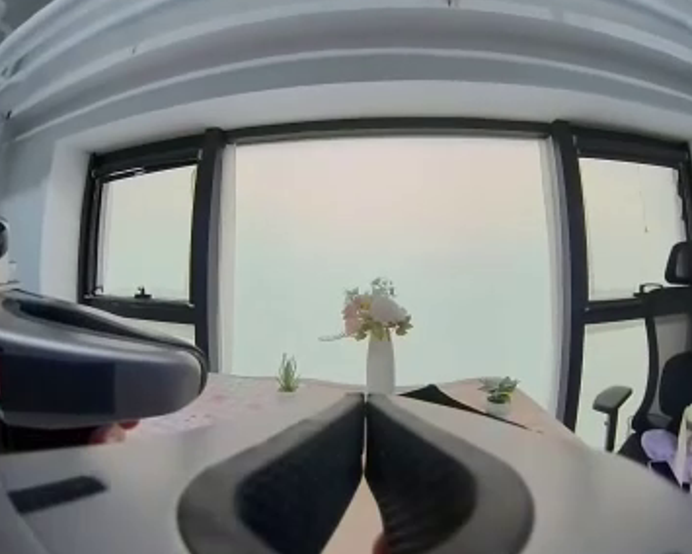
camera to point column 577, row 270 distance pls
Give it in centimetres. Answer: 111 cm
what depth is point column 431, row 47 at
Give it in centimetres. Answer: 93 cm
Find the depth of point column 131, row 143. Give it in centimetres. Answer: 140 cm
Check: point column 336, row 250 nearer than 100 cm to camera? True or false? Answer: False
Tell me which of point column 244, row 237 and point column 416, row 8 is more distant from the lens. Answer: Point column 244, row 237
In this picture, how far from the camera is point column 353, row 221? Give it in centimetres. Answer: 134 cm
Using depth, how far is point column 416, row 8 from point column 577, row 270? Give it in centimetres. Answer: 129 cm
How much is the distance from point column 244, row 237 to point column 353, row 221? Give it in centimetres. Answer: 55 cm
